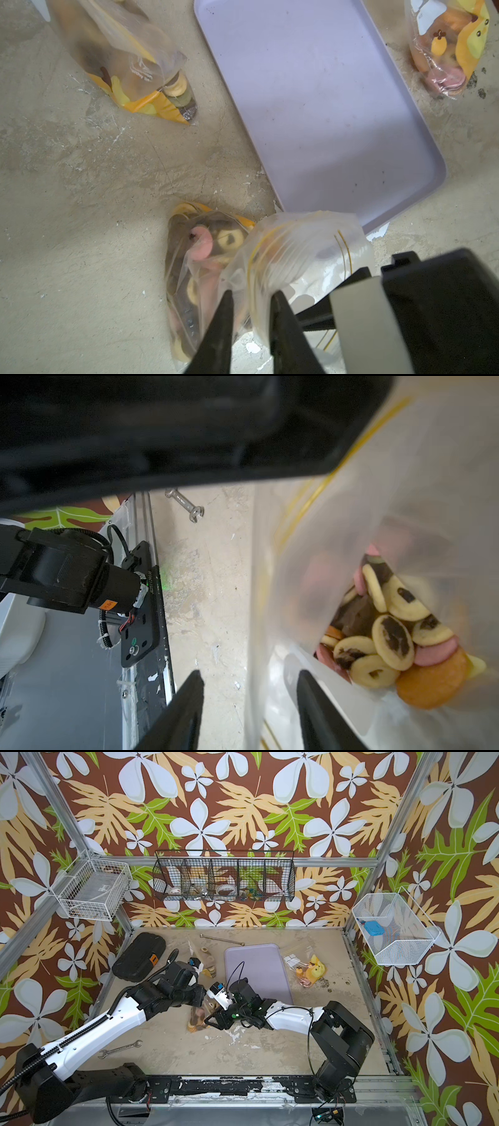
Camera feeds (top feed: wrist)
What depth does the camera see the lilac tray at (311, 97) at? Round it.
31 cm

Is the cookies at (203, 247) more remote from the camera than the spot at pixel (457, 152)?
no

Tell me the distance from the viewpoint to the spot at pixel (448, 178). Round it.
33 cm

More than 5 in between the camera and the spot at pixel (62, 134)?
yes

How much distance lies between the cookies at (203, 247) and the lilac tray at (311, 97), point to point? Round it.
24 cm

